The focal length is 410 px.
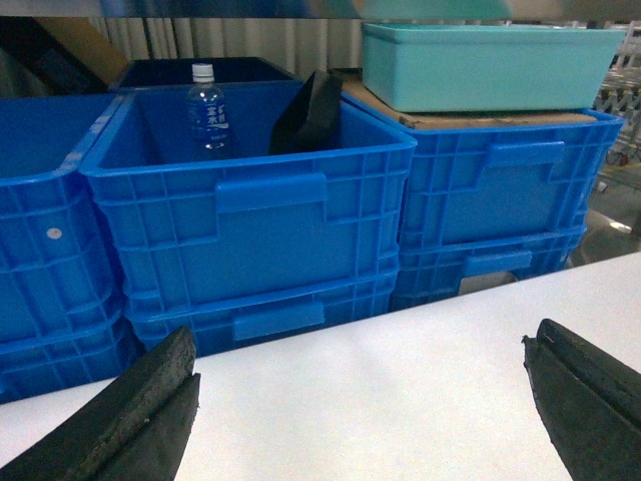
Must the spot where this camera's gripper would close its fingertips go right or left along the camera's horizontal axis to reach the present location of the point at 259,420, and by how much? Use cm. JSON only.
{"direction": "left", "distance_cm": 7.2}

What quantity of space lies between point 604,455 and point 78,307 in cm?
41.4

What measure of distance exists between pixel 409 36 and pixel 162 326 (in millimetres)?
439

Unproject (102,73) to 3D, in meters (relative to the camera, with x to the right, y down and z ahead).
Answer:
(-0.616, -0.480, 1.092)

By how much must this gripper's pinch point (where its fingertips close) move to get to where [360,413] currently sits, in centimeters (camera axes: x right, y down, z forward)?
(2.0, 13.0, 27.6)

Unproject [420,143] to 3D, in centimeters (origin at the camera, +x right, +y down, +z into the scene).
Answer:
(10.2, -12.0, 45.7)

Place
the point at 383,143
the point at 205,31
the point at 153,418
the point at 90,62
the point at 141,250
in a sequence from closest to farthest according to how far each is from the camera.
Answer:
1. the point at 153,418
2. the point at 141,250
3. the point at 383,143
4. the point at 90,62
5. the point at 205,31

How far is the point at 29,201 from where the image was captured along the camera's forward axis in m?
0.316

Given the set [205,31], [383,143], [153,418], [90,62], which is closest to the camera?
[153,418]

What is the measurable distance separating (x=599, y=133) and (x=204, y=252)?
20.20 inches

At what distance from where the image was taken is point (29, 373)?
390 millimetres

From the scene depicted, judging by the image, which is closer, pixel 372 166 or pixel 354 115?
pixel 372 166

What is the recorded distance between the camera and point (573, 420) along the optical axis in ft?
0.288

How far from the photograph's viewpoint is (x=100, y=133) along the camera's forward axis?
1.451 ft

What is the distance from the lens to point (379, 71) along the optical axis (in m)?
0.602

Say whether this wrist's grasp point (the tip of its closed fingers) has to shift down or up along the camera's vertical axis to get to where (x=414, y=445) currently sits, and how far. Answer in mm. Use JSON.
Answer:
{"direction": "down", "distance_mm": 146}

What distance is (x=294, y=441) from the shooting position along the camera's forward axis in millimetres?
350

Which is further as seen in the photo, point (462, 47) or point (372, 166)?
point (462, 47)

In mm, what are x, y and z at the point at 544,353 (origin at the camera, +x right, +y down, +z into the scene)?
(52, 25, 98)

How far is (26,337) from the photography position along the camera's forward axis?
14.72 inches

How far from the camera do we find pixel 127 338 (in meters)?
0.431

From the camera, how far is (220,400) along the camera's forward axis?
38.4 centimetres

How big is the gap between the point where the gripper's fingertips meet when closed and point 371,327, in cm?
38.3

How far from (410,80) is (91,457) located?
0.538m

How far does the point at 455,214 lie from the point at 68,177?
0.422 meters

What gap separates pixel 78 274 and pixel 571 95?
64.5 centimetres

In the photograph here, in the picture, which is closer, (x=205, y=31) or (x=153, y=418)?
(x=153, y=418)
